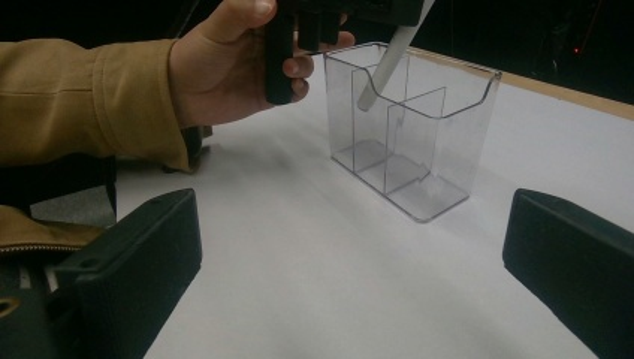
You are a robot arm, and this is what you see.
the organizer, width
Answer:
about 13.1 centimetres
